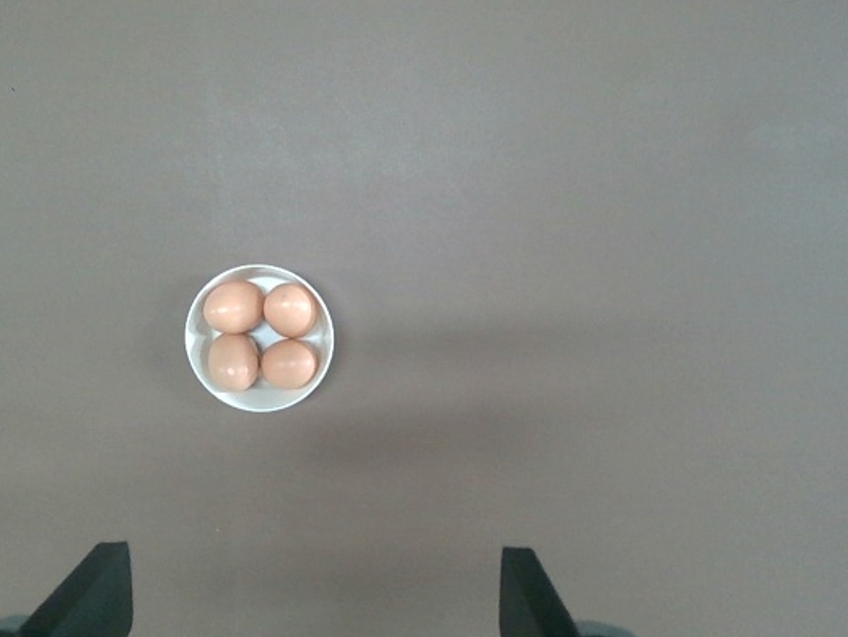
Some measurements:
Input: How far from the bowl near <264, 398> is the small oval orange-brown egg near <288, 362>?
Output: 3.9 cm
Input: So how far away from us is the bowl near <264, 398> in this picture?
Output: 52.0 cm
Input: Looking at the picture, what's the actual width of the small oval orange-brown egg near <288, 362>?
Output: 4.6 cm
Input: What depth would a depth sensor at the camera report for the small oval orange-brown egg near <288, 362>?
Output: 50.8 cm
Input: Measure the width of the bowl near <264, 398> from the image.
Output: 12.1 cm
